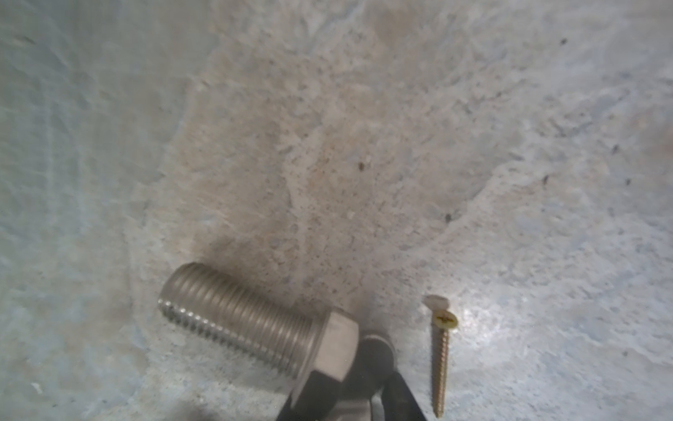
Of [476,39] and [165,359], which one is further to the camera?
[165,359]

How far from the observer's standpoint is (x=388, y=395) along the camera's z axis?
79 mm

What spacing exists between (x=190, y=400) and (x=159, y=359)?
0.018 meters

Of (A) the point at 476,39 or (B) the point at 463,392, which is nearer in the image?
(A) the point at 476,39

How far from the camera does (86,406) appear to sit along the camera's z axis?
103 mm

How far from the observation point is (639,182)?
0.070 meters

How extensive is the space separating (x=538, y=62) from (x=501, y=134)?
0.016m

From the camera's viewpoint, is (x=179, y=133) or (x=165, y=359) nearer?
(x=179, y=133)

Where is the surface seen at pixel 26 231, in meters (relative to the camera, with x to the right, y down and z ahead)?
(-0.088, 0.005, 0.084)

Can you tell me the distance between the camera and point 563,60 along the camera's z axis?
64 millimetres

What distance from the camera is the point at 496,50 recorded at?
6.4 cm

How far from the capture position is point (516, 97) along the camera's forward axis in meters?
0.066

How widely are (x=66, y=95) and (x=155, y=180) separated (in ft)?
0.086

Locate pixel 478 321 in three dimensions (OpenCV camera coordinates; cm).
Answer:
(4.4, 3.2, 8.3)

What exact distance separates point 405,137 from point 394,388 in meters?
0.066

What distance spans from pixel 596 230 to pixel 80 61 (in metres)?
0.136

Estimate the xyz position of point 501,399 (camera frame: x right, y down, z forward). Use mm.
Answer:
(57, 60, 91)

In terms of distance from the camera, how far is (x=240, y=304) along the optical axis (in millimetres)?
72

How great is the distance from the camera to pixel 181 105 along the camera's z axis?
72 mm

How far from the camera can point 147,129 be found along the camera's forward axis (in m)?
0.074

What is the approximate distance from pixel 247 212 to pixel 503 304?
7.9cm
